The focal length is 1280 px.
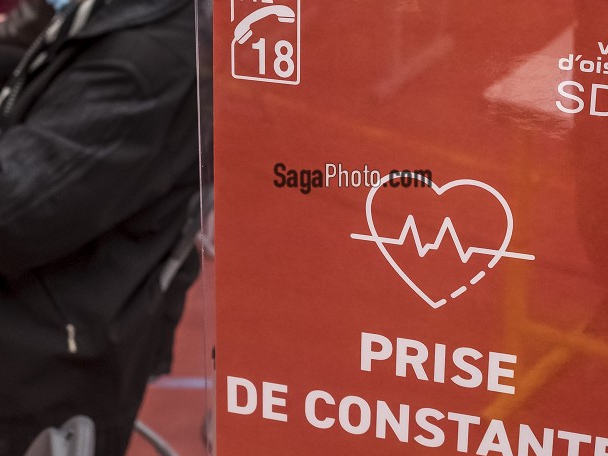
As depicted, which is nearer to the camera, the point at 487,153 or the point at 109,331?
the point at 487,153

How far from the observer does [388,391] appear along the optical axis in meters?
0.84

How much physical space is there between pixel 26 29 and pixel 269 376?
2534 millimetres

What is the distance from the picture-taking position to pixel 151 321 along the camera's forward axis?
241 cm

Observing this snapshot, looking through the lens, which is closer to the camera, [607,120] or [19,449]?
[607,120]

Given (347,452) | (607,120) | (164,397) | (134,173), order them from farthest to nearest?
1. (164,397)
2. (134,173)
3. (347,452)
4. (607,120)

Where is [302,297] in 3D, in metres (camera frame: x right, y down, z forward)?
(0.00, 0.05, 0.84)

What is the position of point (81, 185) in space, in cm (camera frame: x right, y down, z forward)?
(-38, -7, 219)

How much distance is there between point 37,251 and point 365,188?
4.92 feet

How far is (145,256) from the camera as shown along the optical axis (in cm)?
237

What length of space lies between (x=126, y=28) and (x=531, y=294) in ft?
5.19

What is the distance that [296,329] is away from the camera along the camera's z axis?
33.4 inches

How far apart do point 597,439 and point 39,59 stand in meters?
1.72

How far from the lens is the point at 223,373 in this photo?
88cm

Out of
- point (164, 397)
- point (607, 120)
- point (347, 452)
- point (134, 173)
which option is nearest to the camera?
point (607, 120)

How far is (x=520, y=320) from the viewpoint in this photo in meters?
0.79

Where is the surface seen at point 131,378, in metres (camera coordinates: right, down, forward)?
(-0.32, 0.28, 2.41)

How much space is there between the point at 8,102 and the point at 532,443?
179 cm

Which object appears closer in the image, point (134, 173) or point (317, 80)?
point (317, 80)

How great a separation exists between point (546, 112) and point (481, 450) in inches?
9.2

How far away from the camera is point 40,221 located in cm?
218

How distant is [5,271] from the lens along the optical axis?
2230 millimetres

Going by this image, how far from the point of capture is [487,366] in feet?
2.67
